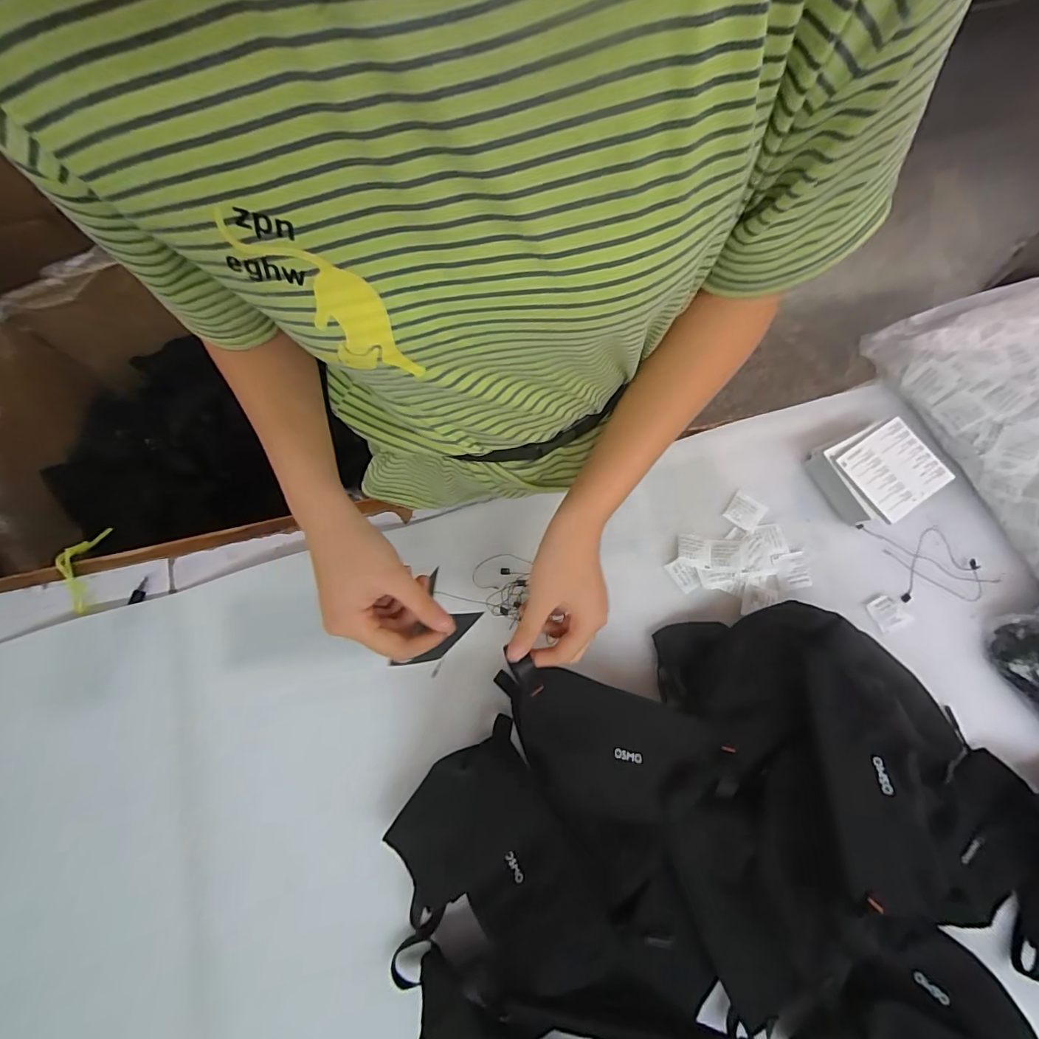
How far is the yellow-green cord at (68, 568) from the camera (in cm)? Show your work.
Edges: (107, 528), (80, 614)
Real span ≈ 10.6 cm
Apparent span = √((107 − 80)² + (614 − 528)²) = 90 px
Focal length ≈ 480 px
Depth = focal length × real span ÷ apparent span = 480 × 10.6 ÷ 90 = 56.5 cm
